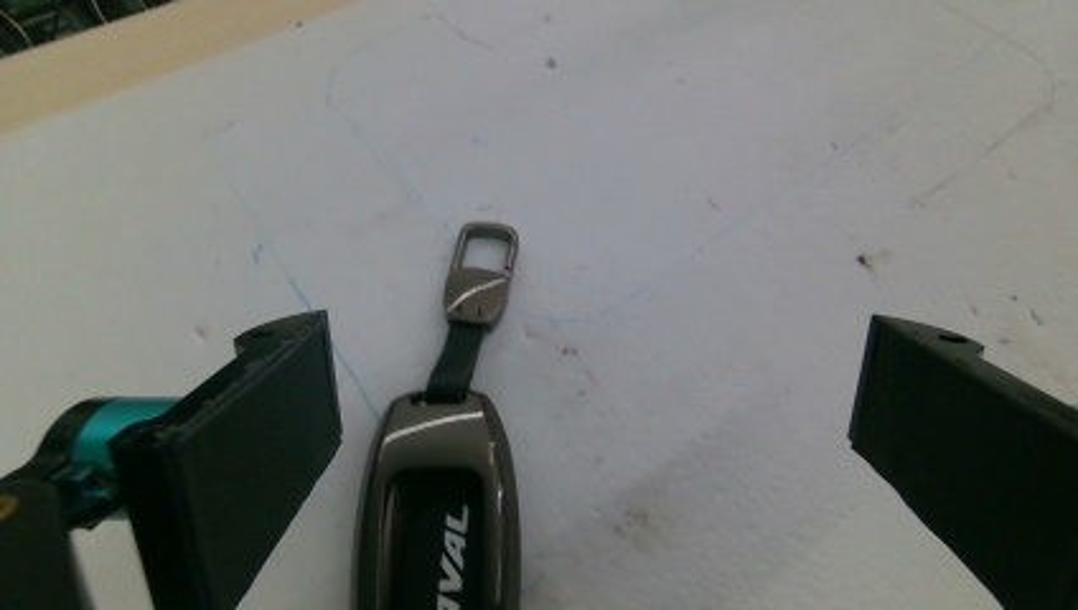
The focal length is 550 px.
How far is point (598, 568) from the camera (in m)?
0.14
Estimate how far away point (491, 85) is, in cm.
24.4
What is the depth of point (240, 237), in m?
0.20
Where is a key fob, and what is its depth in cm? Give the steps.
Location: (438, 517)
Edge pixels: (364, 500), (517, 500)
Apparent size = 517 - 364 = 153 px
Physical size ~ 3.8 cm
Distance from the camera = focal length * physical size / apparent size = 550 * 3.8 / 153 = 13.7 cm
